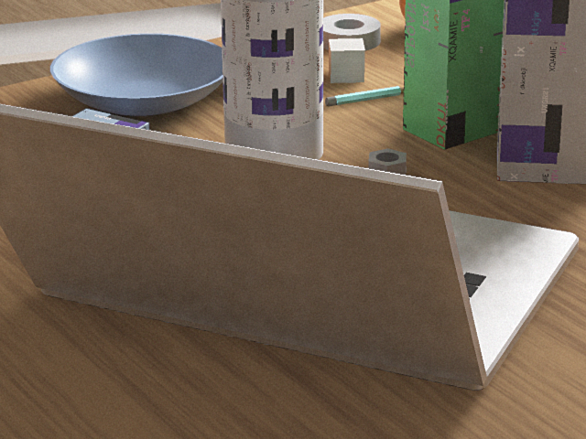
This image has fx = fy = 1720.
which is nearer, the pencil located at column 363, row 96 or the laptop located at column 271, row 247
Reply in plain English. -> The laptop is closer.
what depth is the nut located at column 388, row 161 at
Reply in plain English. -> The camera is 1.49m from the nut located at column 388, row 161.
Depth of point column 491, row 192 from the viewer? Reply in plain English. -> Point column 491, row 192 sits about 1.45m away.
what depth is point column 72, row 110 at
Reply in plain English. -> Depth: 1.63m.
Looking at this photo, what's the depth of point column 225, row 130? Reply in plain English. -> Maybe 1.51m.
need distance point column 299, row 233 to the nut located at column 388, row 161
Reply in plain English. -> roughly 0.42m
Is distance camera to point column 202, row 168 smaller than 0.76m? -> No.
